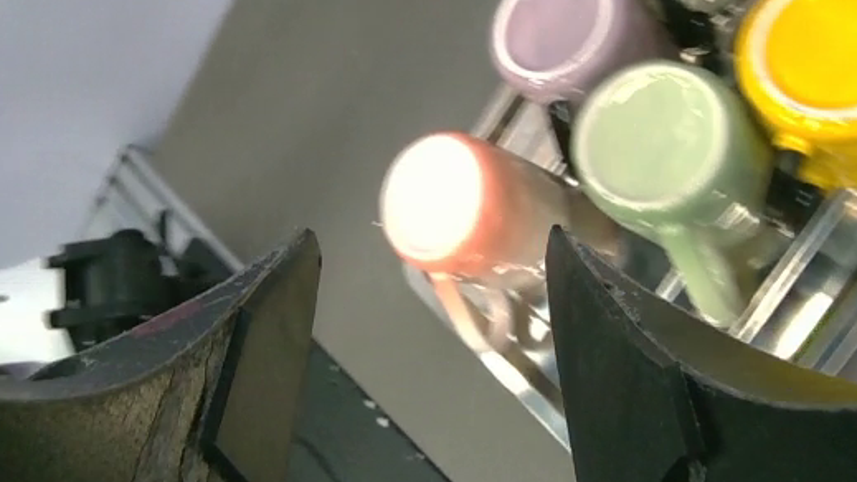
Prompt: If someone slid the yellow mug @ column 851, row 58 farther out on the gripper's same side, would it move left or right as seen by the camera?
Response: right

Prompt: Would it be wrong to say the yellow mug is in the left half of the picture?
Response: yes

